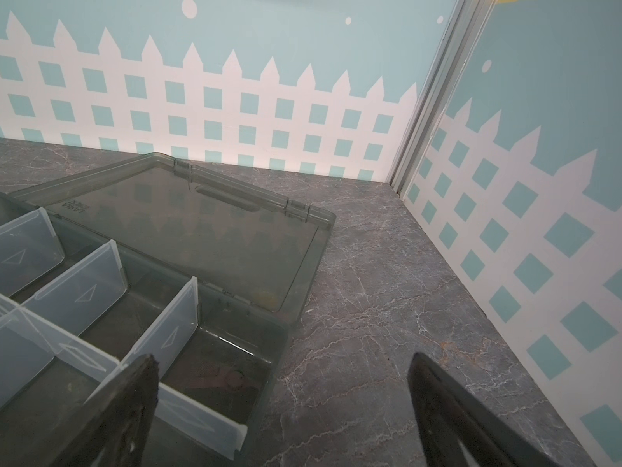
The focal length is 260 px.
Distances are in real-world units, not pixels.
### Report the point-to-point distance between the spot at (17, 46) and the spot at (6, 111).
10.3 centimetres

### Distance of the spot at (6, 111) from the lens?
37.3 centimetres

### What is the distance between the camera and the spot at (17, 46)?
33.6 centimetres

### The spot at (32, 176) is how far from the camera?
30.6 centimetres

### Report the depth value at the spot at (318, 357).
22.1 centimetres

### Estimate the camera's range to the spot at (135, 115).
41.3 centimetres

